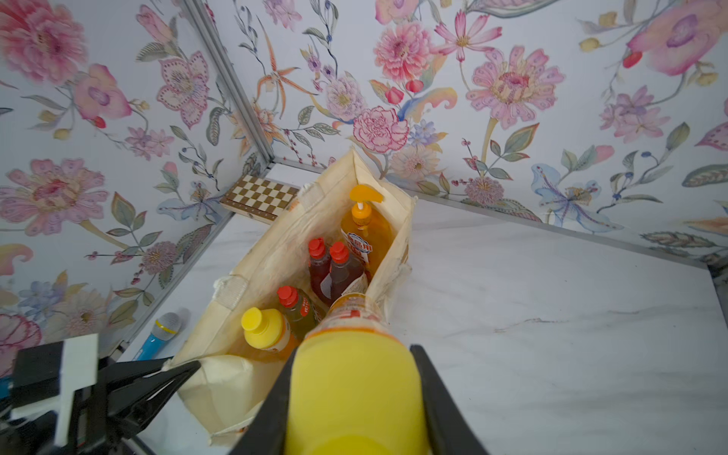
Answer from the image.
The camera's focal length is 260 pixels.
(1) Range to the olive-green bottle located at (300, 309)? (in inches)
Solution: 16.3 inches
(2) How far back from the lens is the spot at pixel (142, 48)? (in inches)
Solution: 21.7 inches
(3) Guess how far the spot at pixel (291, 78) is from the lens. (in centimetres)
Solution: 65.8 centimetres
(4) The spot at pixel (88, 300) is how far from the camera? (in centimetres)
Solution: 57.9 centimetres
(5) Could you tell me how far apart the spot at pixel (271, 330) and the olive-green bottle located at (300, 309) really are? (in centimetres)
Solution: 6.4 centimetres
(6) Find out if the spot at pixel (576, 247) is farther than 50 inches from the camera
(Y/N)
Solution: N
